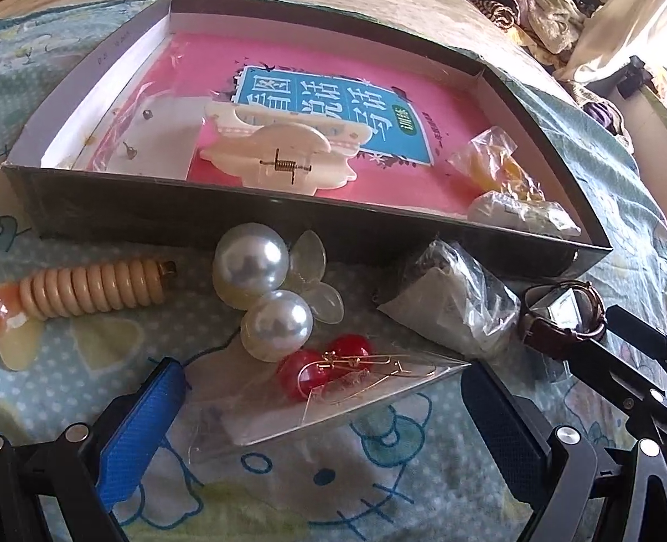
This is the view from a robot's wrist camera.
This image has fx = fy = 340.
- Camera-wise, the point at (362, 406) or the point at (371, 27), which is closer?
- the point at (362, 406)
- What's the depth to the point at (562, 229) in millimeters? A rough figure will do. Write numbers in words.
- one hundred fifty-six millimetres
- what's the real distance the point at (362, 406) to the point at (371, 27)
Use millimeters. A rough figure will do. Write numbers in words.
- two hundred eighty-seven millimetres
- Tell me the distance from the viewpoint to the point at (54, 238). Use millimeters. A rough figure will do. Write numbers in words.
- one hundred five millimetres
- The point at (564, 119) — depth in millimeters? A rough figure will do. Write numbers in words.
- four hundred nine millimetres
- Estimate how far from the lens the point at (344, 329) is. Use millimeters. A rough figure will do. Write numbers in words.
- one hundred twenty-eight millimetres
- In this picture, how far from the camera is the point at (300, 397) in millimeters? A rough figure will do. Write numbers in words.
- ninety-eight millimetres
